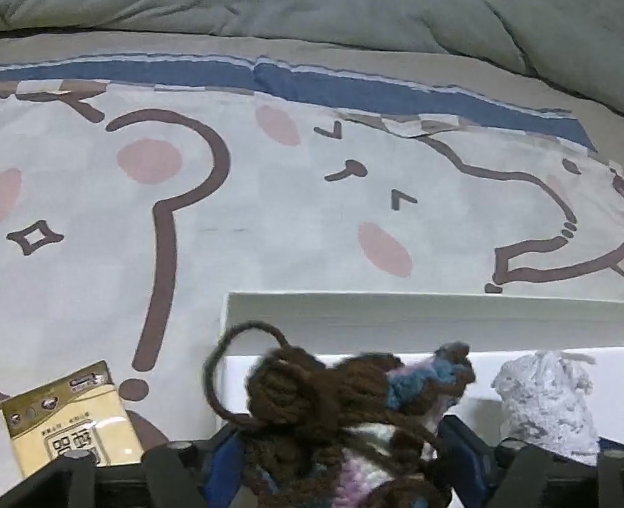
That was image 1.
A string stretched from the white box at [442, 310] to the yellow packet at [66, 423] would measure 18 cm.
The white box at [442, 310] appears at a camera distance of 22 cm.
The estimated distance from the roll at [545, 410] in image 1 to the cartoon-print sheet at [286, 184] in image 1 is 22 cm.
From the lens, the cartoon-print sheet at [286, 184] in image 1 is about 32 cm away.
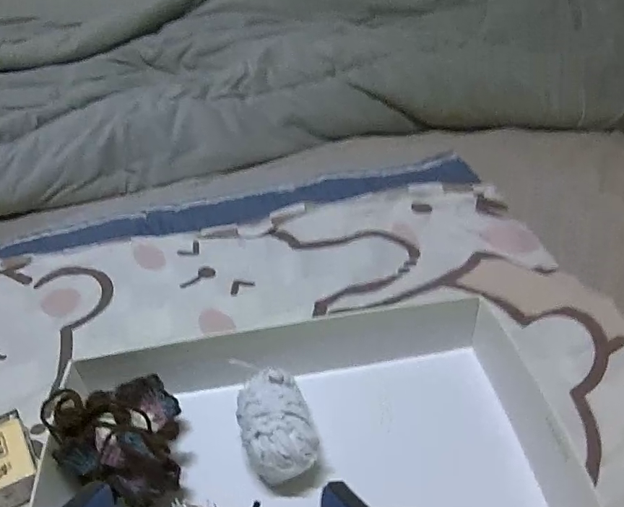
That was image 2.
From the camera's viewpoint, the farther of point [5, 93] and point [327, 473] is point [5, 93].
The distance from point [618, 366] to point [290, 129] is 55 cm.
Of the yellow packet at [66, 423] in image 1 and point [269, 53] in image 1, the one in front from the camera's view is the yellow packet at [66, 423] in image 1.
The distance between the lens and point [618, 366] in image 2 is 36 cm.
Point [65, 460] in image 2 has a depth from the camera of 30 cm.
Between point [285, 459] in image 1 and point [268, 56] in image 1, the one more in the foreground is point [285, 459] in image 1.
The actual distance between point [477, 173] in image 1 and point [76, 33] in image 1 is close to 45 cm.
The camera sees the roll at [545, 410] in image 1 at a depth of 16 cm.
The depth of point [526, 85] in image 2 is 81 cm.
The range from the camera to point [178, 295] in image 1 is 24 cm.
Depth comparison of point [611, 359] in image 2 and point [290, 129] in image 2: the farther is point [290, 129] in image 2.
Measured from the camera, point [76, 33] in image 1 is 44 cm away.
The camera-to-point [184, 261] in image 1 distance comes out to 26 cm.
